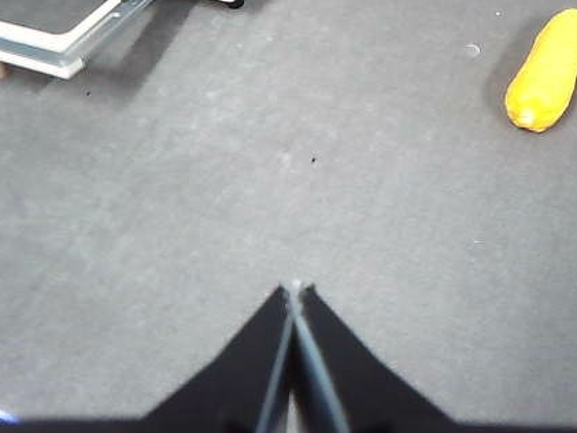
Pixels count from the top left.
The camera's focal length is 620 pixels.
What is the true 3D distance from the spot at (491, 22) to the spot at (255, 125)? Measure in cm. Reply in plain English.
I'd say 24.2 cm.
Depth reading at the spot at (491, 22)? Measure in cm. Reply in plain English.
56.0 cm.
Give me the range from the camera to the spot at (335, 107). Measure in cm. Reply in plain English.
Its depth is about 52.3 cm.
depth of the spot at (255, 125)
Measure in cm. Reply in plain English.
Looks like 52.0 cm.
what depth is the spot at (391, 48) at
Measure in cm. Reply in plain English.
Close to 55.3 cm.
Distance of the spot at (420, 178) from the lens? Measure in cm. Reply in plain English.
It's roughly 48.0 cm from the lens.
